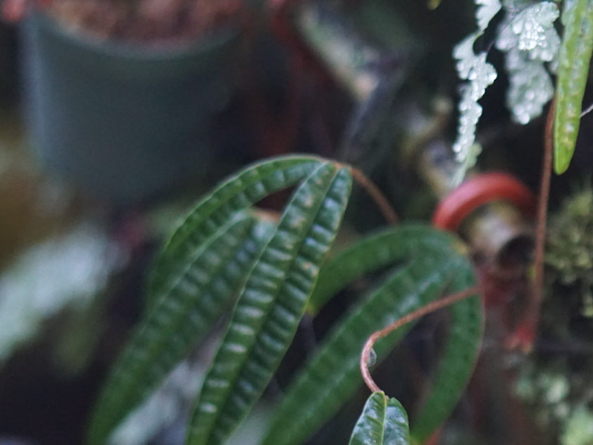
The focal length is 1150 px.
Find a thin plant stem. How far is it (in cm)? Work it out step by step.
Location: (538, 269)
Edge pixels: (527, 351), (553, 100)
Span in pixels = √((553 - 527)² + (351 - 100)²) = 252 px
Actual span ≈ 11.6 cm
Depth = focal length · actual span / span in pixels = 1150 · 11.6 / 252 = 52.9 cm
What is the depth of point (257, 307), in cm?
42.7
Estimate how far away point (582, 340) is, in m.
0.532
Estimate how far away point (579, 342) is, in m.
0.533
